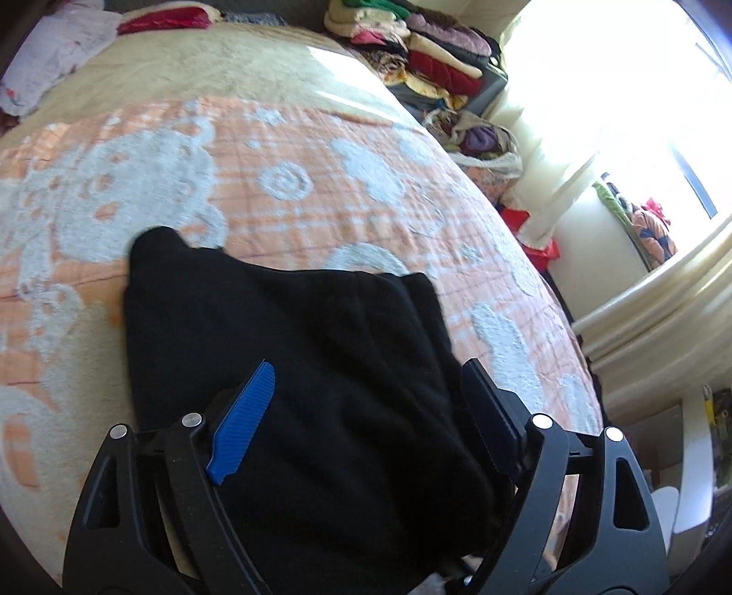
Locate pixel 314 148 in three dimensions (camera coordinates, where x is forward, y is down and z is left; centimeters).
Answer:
(34.5, -19.5, 7.0)

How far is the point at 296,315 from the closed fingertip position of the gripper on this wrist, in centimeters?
7.5

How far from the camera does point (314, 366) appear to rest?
174 mm

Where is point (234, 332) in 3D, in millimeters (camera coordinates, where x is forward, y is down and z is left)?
(159, 25, 80)

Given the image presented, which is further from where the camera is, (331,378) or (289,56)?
(289,56)

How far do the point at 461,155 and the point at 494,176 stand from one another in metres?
0.191

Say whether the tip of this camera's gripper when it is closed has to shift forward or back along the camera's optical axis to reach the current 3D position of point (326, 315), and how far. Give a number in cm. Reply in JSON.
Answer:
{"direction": "forward", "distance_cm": 5.8}

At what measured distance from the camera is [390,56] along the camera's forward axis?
1.009 meters

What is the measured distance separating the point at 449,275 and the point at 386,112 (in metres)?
0.455

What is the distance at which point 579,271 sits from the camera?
1.204 m

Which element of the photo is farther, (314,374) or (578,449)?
(314,374)

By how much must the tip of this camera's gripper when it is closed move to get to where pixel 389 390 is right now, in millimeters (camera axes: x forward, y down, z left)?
(42, 28, -15)

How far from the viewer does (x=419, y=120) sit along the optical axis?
1275mm

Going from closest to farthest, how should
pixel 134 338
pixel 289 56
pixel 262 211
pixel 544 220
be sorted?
1. pixel 134 338
2. pixel 262 211
3. pixel 289 56
4. pixel 544 220

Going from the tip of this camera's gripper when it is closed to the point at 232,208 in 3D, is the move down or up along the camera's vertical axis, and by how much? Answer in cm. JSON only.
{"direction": "up", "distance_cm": 11.3}

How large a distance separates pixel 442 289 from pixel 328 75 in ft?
2.147

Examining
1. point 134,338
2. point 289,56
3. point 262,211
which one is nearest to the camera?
point 134,338

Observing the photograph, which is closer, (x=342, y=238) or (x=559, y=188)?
(x=342, y=238)

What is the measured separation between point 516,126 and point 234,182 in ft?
5.520

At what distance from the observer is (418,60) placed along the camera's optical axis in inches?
42.64

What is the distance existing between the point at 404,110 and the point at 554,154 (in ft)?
3.402

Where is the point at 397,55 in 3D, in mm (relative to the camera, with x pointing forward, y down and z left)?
(1026, -1173, -159)

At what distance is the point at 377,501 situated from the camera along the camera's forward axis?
0.457ft

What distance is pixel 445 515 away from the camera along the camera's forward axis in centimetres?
13.7

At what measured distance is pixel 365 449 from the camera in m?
0.155

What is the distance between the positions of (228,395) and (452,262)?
0.302 metres

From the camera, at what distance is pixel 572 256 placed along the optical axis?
48.64 inches
